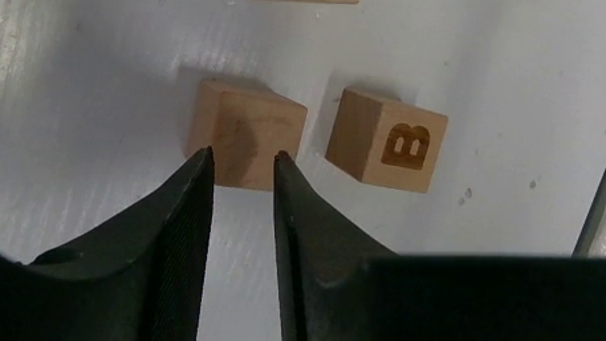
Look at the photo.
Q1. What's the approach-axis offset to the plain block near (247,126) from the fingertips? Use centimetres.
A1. roughly 1.5 centimetres

